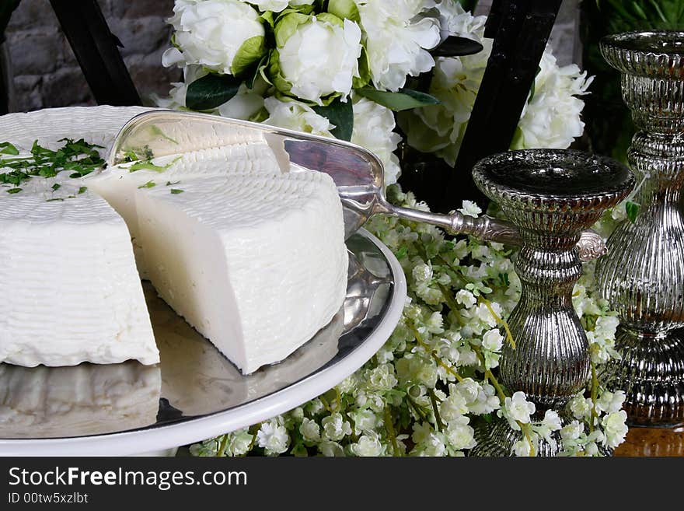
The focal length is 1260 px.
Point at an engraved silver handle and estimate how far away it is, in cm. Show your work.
Pixel: (487, 229)
Opposite edges: (375, 208), (606, 250)
Apparent size = √((606 − 375)² + (250 − 208)²) = 235 px
Actual size ≈ 11.9 cm
Depth = focal length × actual size / apparent size = 1260 × 11.9 / 235 = 63.8 cm
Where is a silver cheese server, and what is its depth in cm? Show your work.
Pixel: (308, 156)
Opposite edges: (130, 121), (604, 250)
Apparent size = √((604 − 130)² + (250 − 121)²) = 491 px
Actual size ≈ 25.5 cm
Depth = focal length × actual size / apparent size = 1260 × 25.5 / 491 = 65.4 cm
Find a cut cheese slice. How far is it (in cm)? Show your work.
Pixel: (247, 259)
Opposite edges: (137, 211), (343, 298)
Apparent size = √((343 − 137)² + (298 − 211)²) = 224 px
Actual size ≈ 10.3 cm
Depth = focal length × actual size / apparent size = 1260 × 10.3 / 224 = 57.9 cm
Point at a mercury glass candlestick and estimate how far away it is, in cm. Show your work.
Pixel: (547, 271)
Opposite edges: (538, 450), (559, 152)
Apparent size = √((559 − 538)² + (450 − 152)²) = 299 px
Actual size ≈ 14.6 cm
Depth = focal length × actual size / apparent size = 1260 × 14.6 / 299 = 61.5 cm
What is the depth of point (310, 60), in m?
0.652
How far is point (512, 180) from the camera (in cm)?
60.3
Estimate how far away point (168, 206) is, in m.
0.589
